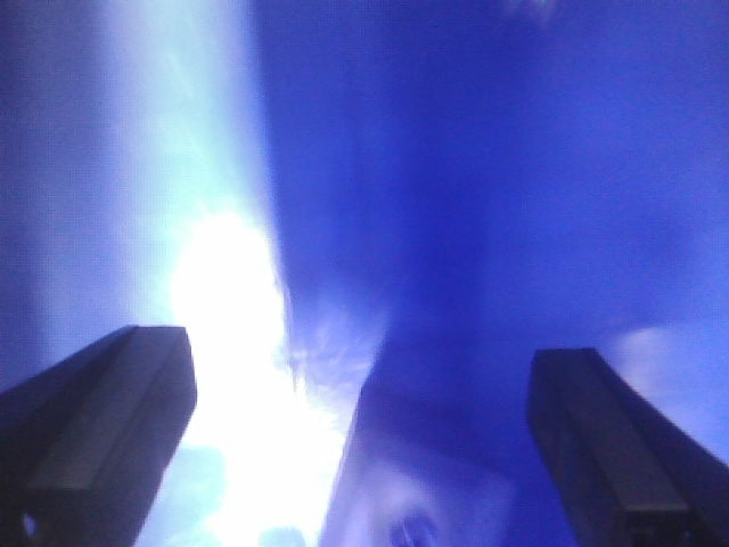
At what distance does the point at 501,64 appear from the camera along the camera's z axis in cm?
23.2

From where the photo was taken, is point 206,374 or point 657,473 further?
point 206,374

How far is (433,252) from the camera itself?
0.23 meters

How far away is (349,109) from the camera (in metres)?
0.23

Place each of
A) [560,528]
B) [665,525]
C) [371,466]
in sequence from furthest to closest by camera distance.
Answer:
[560,528]
[371,466]
[665,525]

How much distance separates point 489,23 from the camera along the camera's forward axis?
233 mm

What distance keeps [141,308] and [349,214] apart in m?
0.10

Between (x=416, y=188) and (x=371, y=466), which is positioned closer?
(x=371, y=466)

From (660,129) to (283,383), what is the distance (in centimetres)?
18.2

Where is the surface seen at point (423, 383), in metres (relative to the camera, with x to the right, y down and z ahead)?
(0.028, 0.053, 0.222)

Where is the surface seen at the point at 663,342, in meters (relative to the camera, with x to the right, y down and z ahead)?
(0.123, 0.036, 0.222)

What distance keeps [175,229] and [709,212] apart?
21.5 centimetres

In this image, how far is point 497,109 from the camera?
0.758 feet

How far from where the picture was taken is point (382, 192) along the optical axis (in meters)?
0.23

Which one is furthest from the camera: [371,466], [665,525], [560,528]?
[560,528]

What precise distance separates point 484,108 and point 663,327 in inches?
4.41

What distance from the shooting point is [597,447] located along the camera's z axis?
0.262ft

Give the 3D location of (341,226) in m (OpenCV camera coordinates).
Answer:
(-0.004, -0.010, 0.232)

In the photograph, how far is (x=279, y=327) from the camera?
229 mm

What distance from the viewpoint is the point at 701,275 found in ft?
0.73

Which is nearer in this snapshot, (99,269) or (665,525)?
(665,525)

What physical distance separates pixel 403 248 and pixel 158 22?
142 mm

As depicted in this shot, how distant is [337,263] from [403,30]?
0.10 meters
